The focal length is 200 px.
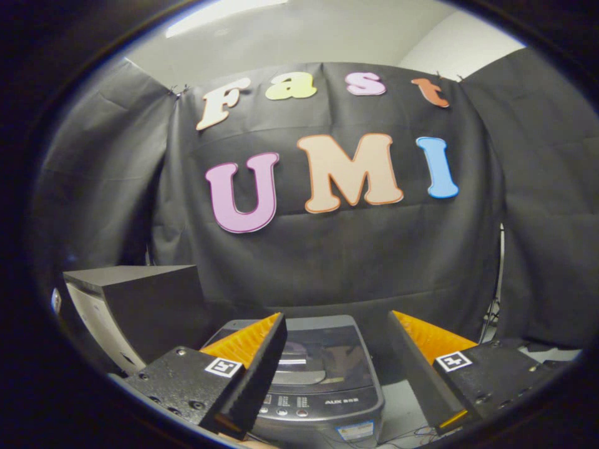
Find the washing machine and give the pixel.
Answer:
(321,380)

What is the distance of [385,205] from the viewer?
19.29 inches

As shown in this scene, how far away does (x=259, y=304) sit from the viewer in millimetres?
526

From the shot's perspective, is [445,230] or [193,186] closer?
[445,230]

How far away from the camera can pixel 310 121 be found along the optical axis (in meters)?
0.52

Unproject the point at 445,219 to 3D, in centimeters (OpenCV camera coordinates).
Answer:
(40.9, -2.2, 47.1)

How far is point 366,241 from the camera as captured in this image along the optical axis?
1.625ft

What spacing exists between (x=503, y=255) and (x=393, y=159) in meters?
0.56

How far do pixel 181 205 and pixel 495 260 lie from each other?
105.9 centimetres

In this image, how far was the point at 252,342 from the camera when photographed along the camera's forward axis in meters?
0.10

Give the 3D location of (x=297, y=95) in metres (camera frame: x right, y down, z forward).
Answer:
(-0.030, -0.471, 0.533)

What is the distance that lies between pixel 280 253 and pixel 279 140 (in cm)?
35.1

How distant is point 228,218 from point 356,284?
398 mm

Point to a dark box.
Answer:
(140,305)

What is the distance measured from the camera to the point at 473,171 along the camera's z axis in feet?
1.49

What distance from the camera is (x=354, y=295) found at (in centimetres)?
49.4

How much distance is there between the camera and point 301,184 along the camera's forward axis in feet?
1.69
